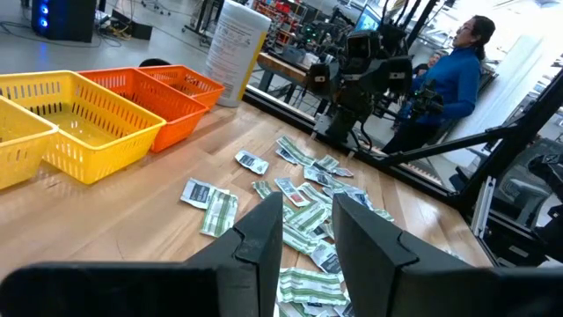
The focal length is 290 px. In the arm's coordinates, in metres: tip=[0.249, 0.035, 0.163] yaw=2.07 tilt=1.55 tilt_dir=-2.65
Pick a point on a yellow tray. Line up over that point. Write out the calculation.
Yellow tray: pixel (108, 129)
Going straight down, the gripper lands: below the picture
Error right in the picture ≈ -0.209 m
Error up in the picture ≈ 0.272 m
Picture right, in the arm's axes = (cos(yaw), sin(yaw)) = (cos(2.07), sin(2.07)) = (-0.479, 0.878)
Picture up, in the arm's axes = (-sin(yaw), cos(yaw)) = (-0.878, -0.479)
Move = error right × picture right + error up × picture up = -0.209 × (-0.479, 0.878) + 0.272 × (-0.878, -0.479) = (-0.139, -0.314) m
Target = tip + move = (0.249, 0.035) + (-0.139, -0.314) = (0.110, -0.279) m
Distance to move = √((-0.139)² + (-0.314)²) = 0.343 m
Lined up already (within 0.02 m)? 0.343 ≥ 0.02, so no
